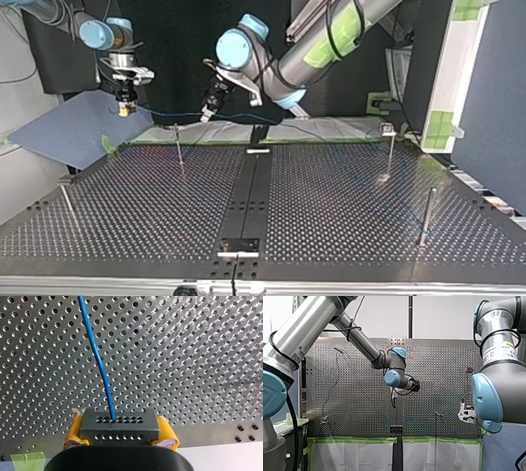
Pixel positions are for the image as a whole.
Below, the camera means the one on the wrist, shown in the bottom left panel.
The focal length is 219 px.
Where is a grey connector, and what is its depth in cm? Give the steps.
Position in the image: (118, 424)
Edges: (80, 426), (158, 426)
Size in pixels = 158 - 80 = 78 px
True size ~ 4.1 cm
Depth = focal length * true size / size in pixels = 219 * 4.1 / 78 = 11.5 cm
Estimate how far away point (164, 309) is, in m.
0.333
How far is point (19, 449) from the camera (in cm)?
46.0
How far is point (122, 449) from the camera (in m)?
0.082
